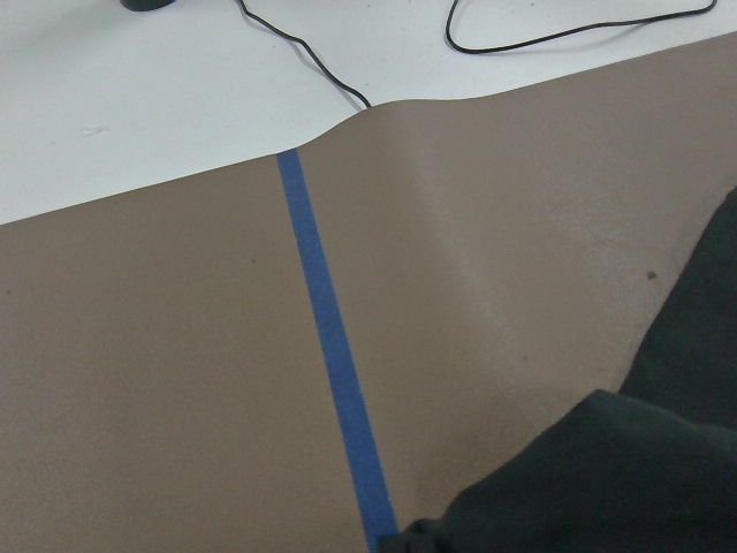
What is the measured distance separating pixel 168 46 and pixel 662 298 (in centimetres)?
48.2

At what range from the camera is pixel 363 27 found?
0.488 metres

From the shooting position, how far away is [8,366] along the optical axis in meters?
0.210

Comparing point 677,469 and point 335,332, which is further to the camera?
point 335,332

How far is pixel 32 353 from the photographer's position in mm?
212

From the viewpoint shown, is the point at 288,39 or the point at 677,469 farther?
the point at 288,39

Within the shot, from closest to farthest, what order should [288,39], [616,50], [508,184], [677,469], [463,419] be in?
[677,469] < [463,419] < [508,184] < [616,50] < [288,39]

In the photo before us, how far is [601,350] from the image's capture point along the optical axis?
7.36 inches

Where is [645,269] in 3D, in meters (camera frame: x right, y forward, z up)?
(0.105, 0.203, 0.004)

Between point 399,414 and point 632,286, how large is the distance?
0.100 meters

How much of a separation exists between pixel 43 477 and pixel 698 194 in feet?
0.886

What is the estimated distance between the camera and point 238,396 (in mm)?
192

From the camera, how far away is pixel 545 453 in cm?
15.7

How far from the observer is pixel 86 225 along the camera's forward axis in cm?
24.6

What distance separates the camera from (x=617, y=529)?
143 mm

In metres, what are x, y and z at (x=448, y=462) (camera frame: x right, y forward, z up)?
(0.025, 0.172, -0.059)

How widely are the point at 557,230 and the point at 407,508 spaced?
122 mm

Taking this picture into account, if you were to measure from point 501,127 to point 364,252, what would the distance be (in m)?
0.093

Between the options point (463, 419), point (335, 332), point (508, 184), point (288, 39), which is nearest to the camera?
point (463, 419)

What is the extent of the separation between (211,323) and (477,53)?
1.158 ft

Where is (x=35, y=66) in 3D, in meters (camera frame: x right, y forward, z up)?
(-0.319, 0.509, 0.204)

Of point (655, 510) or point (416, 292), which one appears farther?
point (416, 292)

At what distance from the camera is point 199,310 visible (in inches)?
8.42
